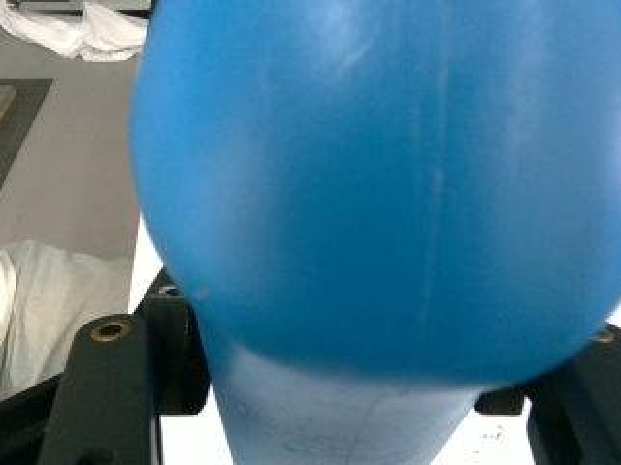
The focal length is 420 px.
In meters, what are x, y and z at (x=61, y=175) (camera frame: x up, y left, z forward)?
(0.174, 0.757, 1.230)

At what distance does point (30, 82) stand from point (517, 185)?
1.889 m

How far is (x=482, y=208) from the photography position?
44 millimetres

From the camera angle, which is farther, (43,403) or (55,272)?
(55,272)

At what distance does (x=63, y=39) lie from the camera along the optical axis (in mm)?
1552

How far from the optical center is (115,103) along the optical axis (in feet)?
4.774

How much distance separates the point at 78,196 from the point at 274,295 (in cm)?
132.7

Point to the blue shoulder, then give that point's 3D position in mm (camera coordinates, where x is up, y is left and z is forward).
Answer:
[398, 185], at (5, -9, 43)

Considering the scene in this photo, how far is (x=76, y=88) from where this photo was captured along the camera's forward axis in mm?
1496

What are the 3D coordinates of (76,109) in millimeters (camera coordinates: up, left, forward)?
(432, 818, 1420)

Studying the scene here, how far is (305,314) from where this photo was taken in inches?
1.87

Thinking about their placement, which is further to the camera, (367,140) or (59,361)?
(59,361)

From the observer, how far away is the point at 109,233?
1.118 meters

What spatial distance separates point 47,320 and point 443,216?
1.620 feet

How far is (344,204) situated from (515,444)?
0.292 meters

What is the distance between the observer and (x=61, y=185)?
3.958 feet

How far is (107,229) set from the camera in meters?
1.126

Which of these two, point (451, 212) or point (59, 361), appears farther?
point (59, 361)
